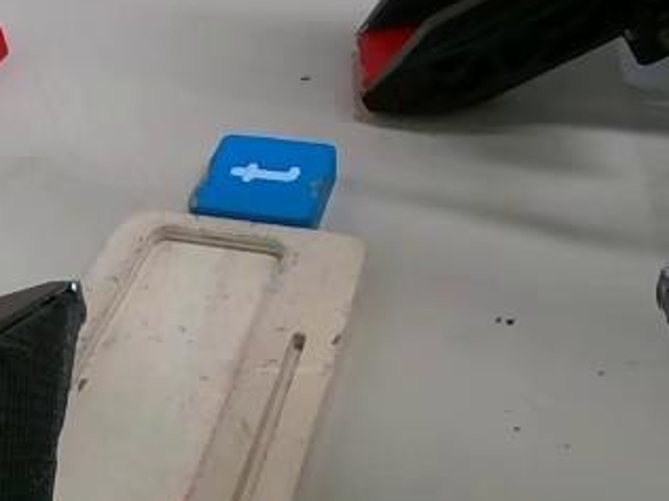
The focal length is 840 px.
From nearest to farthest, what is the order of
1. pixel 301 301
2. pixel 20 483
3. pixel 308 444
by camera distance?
1. pixel 20 483
2. pixel 308 444
3. pixel 301 301

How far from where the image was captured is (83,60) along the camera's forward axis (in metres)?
0.274

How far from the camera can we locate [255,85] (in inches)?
10.16

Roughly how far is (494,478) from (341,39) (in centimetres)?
17.0

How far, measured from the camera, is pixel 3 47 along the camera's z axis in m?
0.275

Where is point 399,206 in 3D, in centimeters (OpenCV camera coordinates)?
(1.6, -1.1, 21.3)

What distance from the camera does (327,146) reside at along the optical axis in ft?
0.713

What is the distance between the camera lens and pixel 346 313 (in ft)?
0.593

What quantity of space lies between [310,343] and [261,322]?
0.041 ft

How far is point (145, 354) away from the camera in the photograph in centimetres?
17.6

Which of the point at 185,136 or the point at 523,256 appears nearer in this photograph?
the point at 523,256

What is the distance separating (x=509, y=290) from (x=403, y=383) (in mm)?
37

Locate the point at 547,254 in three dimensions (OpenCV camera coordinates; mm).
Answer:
(50, 1, 198)

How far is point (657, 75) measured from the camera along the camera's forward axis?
257 mm

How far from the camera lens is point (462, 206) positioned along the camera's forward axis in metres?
0.212

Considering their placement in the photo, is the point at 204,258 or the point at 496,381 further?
the point at 204,258

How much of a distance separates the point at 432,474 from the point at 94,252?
10.0 cm

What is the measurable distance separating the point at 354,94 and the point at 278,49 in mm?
38

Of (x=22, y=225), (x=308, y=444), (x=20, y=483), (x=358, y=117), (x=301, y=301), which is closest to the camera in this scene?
(x=20, y=483)

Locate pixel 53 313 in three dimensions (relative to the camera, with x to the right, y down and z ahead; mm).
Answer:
(-32, 7, 93)

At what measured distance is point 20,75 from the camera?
0.268m

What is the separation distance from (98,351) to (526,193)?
112mm

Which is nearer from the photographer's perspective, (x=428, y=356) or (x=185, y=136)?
(x=428, y=356)
